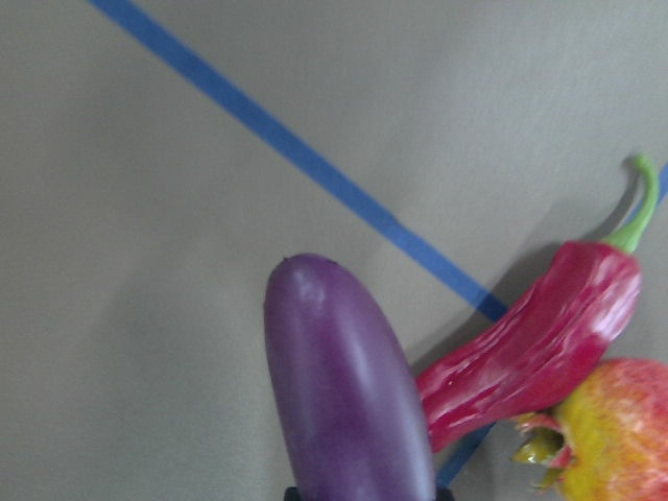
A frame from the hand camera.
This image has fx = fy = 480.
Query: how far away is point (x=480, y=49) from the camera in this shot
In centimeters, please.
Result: Approximately 21.5 centimeters.
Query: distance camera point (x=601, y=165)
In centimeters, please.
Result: I'd estimate 23.4 centimeters.
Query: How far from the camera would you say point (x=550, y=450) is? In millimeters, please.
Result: Depth: 223 millimeters.
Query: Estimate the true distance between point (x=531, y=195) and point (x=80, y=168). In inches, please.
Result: My estimate is 7.9 inches.
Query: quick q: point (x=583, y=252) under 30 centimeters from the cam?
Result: Yep
